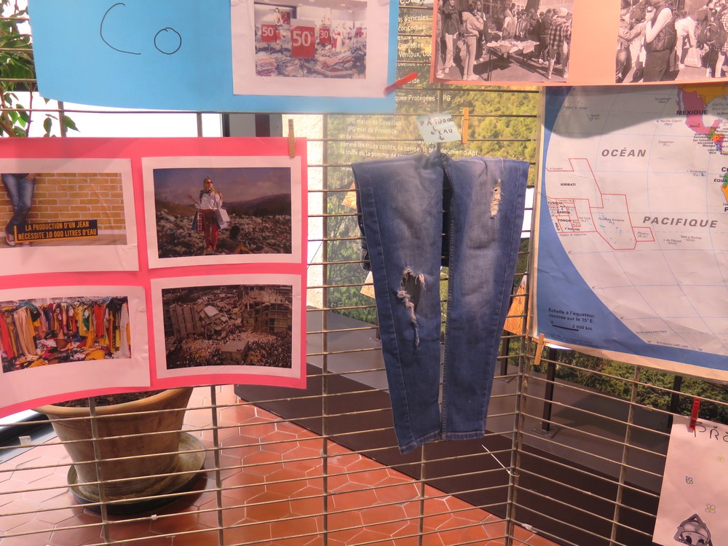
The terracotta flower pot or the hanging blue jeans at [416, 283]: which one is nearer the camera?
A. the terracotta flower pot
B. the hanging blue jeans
B
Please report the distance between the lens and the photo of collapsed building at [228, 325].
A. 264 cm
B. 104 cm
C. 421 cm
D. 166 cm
D
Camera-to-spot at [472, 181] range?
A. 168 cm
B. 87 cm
A
